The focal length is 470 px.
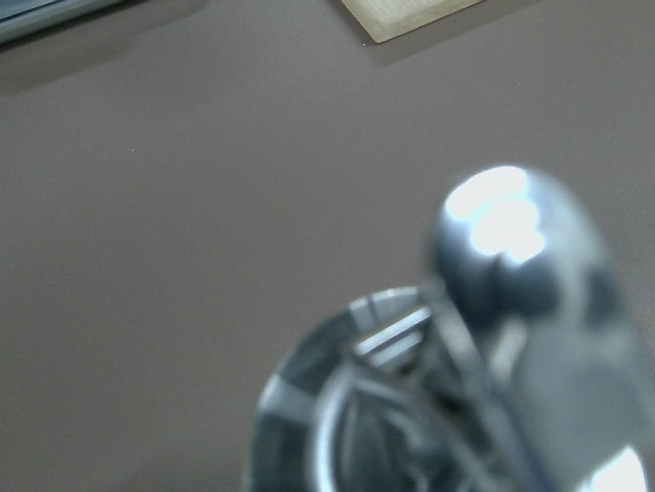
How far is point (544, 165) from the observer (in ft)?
0.91

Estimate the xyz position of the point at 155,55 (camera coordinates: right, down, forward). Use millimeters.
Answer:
(-119, -129, 325)

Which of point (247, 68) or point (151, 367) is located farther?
point (247, 68)

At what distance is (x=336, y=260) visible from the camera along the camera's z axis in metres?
0.25

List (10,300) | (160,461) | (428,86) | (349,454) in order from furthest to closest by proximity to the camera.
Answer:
(428,86)
(10,300)
(160,461)
(349,454)

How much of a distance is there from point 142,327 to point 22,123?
168mm

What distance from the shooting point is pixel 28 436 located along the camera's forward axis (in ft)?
0.72

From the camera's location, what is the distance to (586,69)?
30.8 cm

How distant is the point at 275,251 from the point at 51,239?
12.6 centimetres

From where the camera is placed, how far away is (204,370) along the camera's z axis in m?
0.23

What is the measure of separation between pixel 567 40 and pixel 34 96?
358mm

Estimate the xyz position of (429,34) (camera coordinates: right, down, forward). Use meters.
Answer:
(0.069, -0.145, 0.326)

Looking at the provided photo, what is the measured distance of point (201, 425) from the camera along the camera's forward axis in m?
0.22

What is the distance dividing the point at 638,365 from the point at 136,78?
0.34m

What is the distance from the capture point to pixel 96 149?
29.1cm

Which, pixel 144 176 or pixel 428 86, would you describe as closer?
pixel 144 176

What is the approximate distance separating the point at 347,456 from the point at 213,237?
0.14m

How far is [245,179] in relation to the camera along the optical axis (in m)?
0.28

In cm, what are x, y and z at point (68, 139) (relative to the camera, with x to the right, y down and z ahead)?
(-16.2, -6.5, 29.4)

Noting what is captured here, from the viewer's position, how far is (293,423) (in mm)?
205

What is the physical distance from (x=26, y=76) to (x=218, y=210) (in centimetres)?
17.8

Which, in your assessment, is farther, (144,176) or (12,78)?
(12,78)

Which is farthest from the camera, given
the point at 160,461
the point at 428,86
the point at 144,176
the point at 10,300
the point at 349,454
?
the point at 428,86
